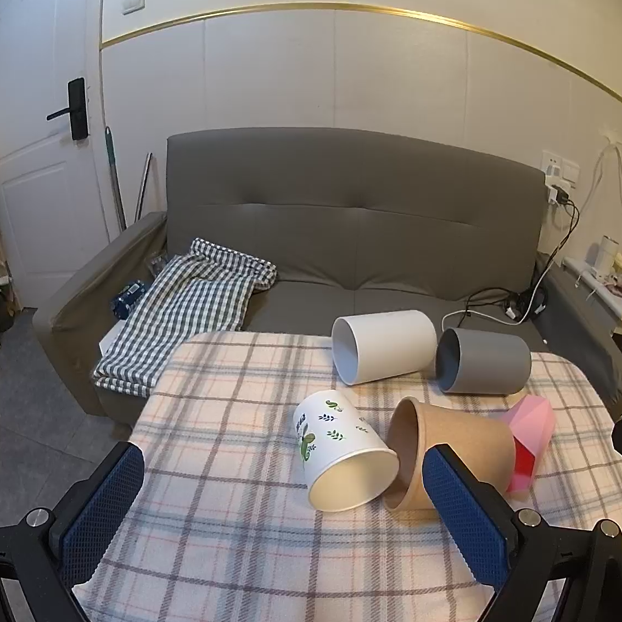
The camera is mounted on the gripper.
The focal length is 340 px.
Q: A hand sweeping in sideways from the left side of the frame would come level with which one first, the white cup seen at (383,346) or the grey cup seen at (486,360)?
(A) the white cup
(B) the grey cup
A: (A)
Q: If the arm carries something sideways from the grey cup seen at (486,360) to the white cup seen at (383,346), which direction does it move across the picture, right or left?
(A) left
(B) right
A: (A)
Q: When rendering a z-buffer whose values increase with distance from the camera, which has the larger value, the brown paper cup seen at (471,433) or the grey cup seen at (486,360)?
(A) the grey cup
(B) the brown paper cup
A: (A)
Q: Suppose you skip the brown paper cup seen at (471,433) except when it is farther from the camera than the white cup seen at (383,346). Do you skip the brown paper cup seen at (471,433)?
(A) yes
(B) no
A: (A)
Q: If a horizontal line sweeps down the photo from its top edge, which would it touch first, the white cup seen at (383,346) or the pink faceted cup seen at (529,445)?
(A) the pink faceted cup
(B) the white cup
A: (B)
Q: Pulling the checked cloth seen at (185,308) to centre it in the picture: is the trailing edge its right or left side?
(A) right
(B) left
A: (B)
